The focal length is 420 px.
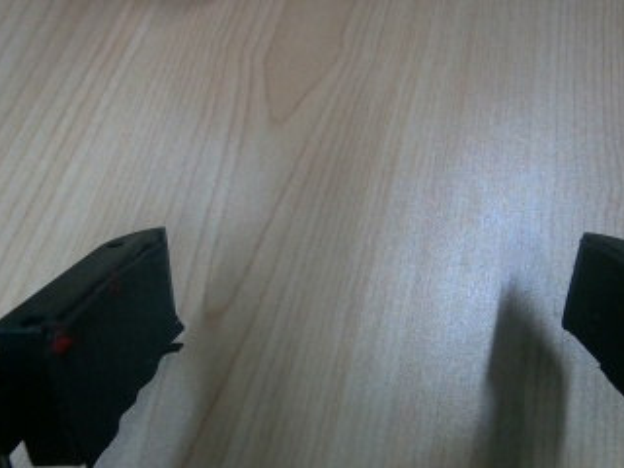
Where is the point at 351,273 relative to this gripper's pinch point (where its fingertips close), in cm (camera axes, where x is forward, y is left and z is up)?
(-0.5, 0.4, -0.3)

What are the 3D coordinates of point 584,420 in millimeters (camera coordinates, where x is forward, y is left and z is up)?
(94, -62, -43)

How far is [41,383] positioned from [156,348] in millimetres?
26

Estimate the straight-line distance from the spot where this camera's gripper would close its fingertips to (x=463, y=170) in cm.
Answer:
3.8

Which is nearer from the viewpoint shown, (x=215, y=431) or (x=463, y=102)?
(x=215, y=431)

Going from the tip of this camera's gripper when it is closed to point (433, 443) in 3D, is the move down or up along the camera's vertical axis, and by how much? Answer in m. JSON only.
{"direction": "down", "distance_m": 0.039}

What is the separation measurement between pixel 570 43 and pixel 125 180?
0.14 metres

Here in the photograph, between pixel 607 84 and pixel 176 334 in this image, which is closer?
pixel 176 334

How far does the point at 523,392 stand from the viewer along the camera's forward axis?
0.10 m

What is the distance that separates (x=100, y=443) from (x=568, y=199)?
121 millimetres

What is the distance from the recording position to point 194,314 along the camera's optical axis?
0.348 feet

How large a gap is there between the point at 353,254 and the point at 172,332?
0.05 m

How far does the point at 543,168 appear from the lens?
117 millimetres

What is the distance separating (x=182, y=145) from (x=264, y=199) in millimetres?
30

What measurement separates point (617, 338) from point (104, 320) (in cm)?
8.8

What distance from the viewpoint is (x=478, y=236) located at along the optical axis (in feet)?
0.36

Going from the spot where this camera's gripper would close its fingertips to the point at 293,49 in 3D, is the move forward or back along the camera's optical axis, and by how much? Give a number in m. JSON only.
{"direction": "forward", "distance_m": 0.023}

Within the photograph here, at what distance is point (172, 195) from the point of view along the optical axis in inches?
4.67

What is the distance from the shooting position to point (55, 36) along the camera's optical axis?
14.2 centimetres

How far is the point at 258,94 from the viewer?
130mm

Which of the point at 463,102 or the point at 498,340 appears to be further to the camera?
the point at 463,102

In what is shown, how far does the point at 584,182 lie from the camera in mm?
115

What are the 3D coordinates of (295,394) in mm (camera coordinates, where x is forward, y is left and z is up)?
(98, 4, -37)

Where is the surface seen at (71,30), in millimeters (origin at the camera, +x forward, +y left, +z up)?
(142, 79, 67)

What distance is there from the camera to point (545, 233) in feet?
0.36
